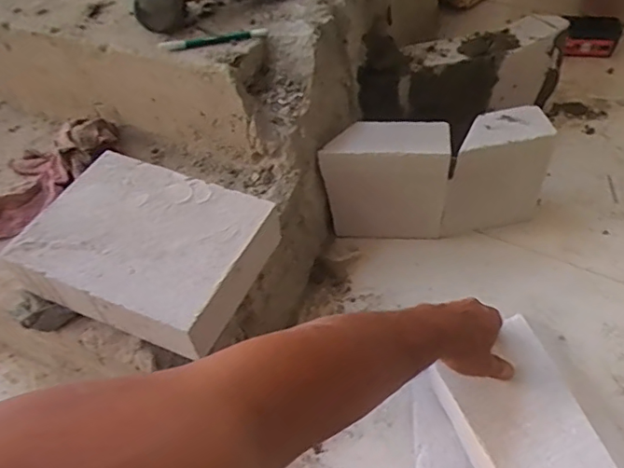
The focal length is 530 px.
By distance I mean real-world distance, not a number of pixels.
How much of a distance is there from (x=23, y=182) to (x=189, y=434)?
0.72m

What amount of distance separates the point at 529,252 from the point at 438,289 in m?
0.18

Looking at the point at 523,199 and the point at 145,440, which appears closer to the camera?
the point at 145,440

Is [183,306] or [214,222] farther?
[214,222]

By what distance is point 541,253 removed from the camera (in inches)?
34.33

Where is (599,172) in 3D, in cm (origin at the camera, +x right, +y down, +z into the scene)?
(53.6, -11.4, 96.1)

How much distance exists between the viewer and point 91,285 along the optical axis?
601mm

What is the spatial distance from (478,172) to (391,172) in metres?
0.13

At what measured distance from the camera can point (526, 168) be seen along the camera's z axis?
804mm

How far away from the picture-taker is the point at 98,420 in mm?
252

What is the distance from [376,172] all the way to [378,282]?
17.9 centimetres

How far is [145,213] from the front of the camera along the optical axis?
2.209ft

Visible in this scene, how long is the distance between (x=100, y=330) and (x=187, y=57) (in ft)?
1.28

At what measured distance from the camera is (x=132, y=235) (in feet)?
2.14

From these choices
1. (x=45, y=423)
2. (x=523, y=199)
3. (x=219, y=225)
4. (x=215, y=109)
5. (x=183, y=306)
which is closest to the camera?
(x=45, y=423)

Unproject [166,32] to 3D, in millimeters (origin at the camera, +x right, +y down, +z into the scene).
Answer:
(-213, -297, 795)

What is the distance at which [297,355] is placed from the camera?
12.88 inches

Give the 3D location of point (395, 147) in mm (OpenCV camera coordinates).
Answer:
(123, -127, 777)

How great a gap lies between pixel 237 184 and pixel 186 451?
1.950 feet

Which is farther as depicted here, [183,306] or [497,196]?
[497,196]

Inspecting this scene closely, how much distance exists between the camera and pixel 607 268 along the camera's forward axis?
2.756 feet

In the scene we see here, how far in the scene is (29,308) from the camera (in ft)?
2.25

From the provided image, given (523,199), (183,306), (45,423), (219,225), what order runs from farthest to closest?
(523,199)
(219,225)
(183,306)
(45,423)
